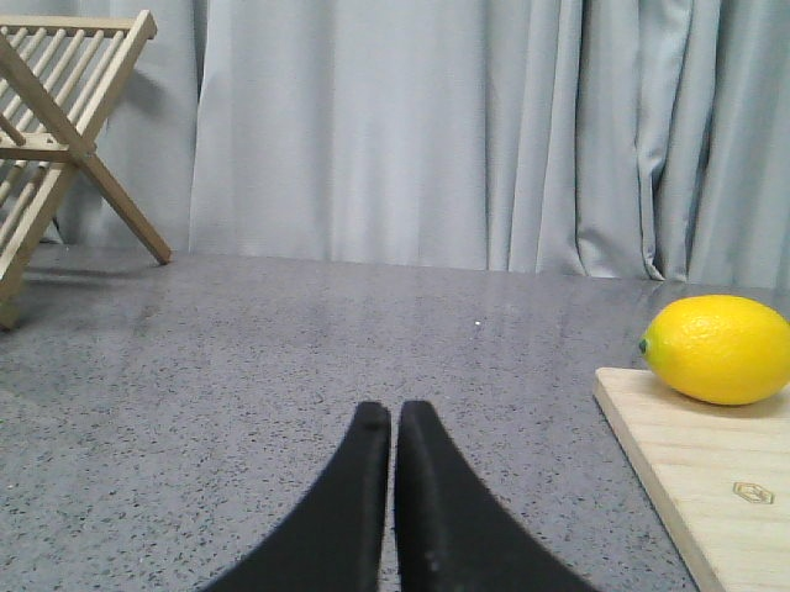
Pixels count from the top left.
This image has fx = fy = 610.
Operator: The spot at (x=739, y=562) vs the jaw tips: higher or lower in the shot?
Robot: In the shot, the spot at (x=739, y=562) appears lower than the jaw tips.
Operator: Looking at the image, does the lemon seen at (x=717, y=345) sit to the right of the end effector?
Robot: yep
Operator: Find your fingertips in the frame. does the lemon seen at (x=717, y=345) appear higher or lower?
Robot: The lemon seen at (x=717, y=345) is higher in the frame.
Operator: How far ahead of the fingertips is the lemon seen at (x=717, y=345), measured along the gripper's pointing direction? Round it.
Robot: The lemon seen at (x=717, y=345) is 0.21 meters ahead.
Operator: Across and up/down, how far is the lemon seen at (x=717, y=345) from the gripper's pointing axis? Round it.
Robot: It's 0.18 meters to the right and 0.09 meters down in the gripper's frame.
